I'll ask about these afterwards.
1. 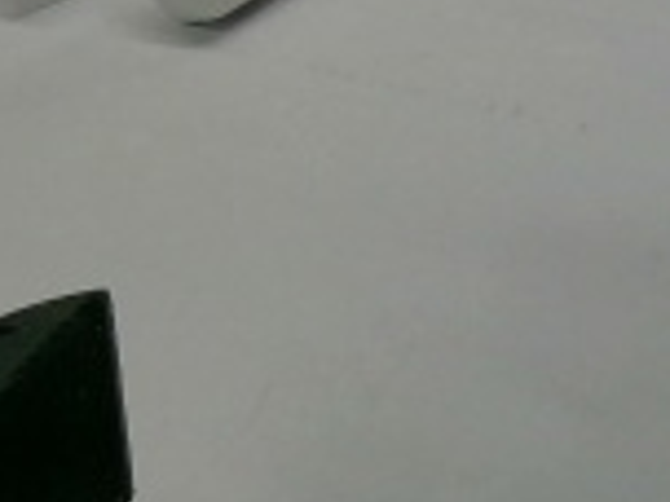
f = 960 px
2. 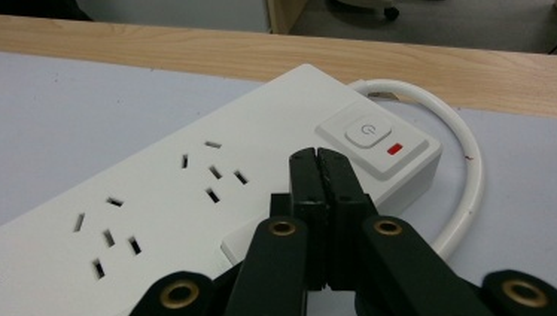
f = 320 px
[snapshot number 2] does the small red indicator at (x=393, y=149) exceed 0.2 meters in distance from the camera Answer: no
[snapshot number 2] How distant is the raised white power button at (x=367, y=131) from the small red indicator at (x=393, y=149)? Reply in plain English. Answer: About 0.014 meters apart.
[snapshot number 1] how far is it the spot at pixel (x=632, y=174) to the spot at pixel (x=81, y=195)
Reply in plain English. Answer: Close to 0.114 meters.
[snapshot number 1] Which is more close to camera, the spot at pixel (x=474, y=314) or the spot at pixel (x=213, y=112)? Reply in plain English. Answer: The spot at pixel (x=474, y=314), by the look of it.
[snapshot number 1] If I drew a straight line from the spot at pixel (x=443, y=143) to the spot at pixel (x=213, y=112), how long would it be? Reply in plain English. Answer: About 0.055 meters, straight-line.
